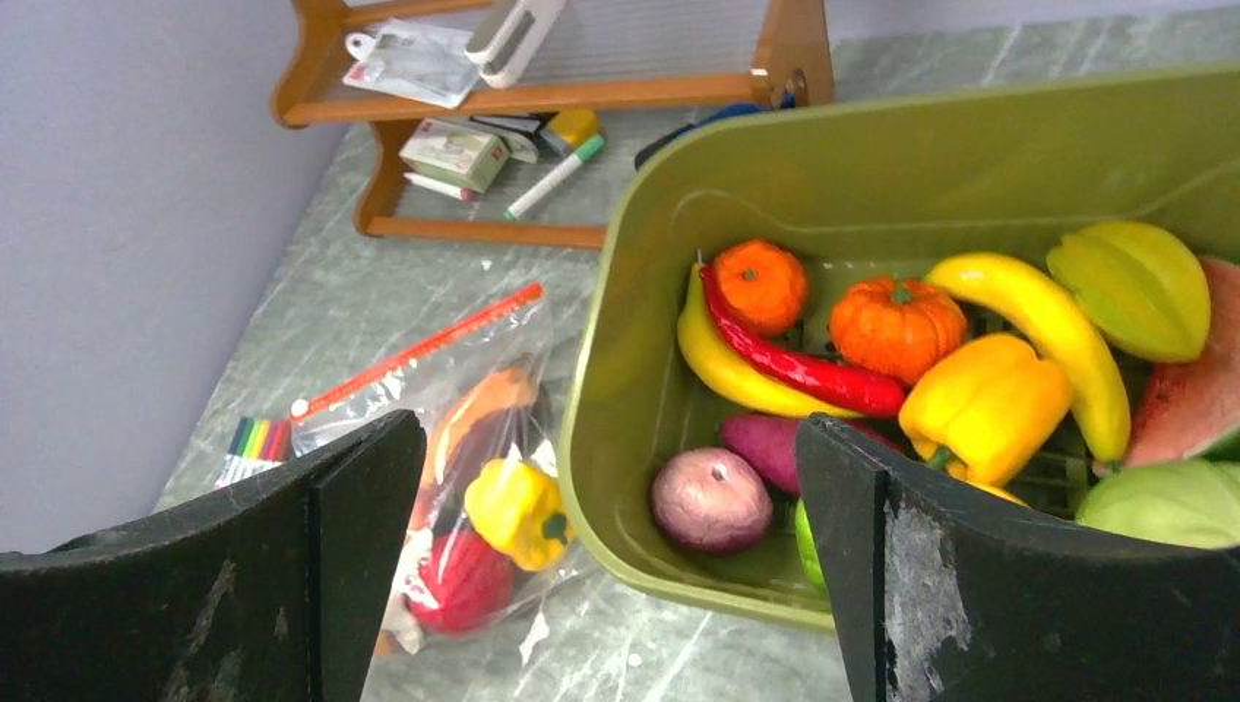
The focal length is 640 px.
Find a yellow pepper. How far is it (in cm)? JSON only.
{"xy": [983, 410], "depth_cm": 34.0}
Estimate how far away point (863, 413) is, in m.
0.388
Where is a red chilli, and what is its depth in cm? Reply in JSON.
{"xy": [863, 391], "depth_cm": 38.0}
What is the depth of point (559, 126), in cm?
63.6
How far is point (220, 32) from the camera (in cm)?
72.1
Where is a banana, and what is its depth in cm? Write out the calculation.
Pixel: (992, 281)
Edge pixels: (966, 255), (1129, 425)
Apparent size = √((1129 - 966)² + (425 - 255)²) = 236 px
Physical size ≈ 13.1 cm
Distance from the camera = focal length × physical size / apparent size = 640 × 13.1 / 236 = 35.5 cm
